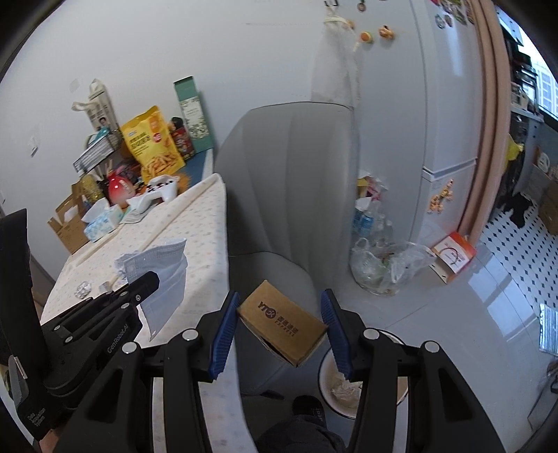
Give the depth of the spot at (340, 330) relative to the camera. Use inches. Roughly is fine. 3in
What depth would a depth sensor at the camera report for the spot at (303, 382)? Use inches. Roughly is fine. 30in
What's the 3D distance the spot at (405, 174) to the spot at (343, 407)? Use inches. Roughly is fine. 36in
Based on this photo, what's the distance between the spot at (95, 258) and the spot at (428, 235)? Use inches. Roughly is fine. 53in
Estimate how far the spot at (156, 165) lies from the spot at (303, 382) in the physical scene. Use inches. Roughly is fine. 42in
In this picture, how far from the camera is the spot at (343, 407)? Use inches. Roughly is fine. 18in
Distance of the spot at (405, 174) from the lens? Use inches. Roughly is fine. 31in
